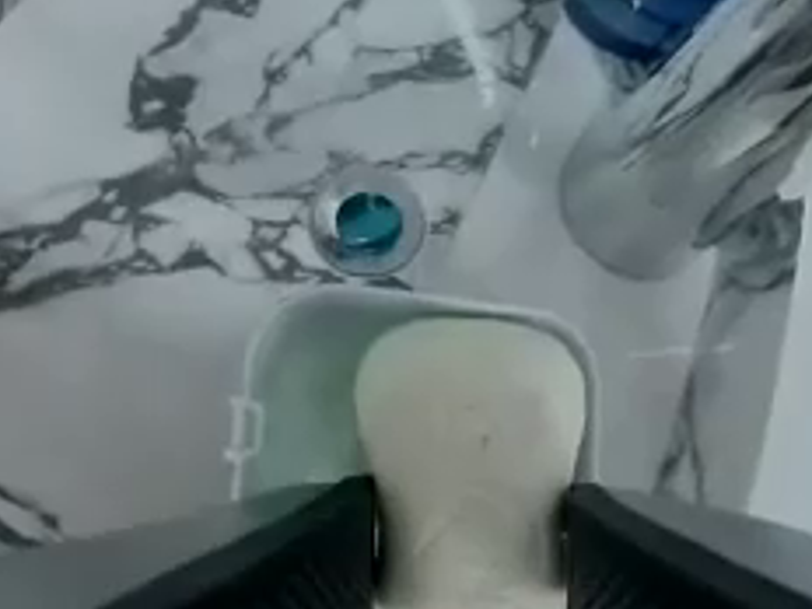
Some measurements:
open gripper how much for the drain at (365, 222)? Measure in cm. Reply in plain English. The real width of the drain at (365, 222) is roughly 5.8 cm.
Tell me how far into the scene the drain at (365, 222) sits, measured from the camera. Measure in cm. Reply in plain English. In this image, the depth of the drain at (365, 222) is roughly 27.6 cm.
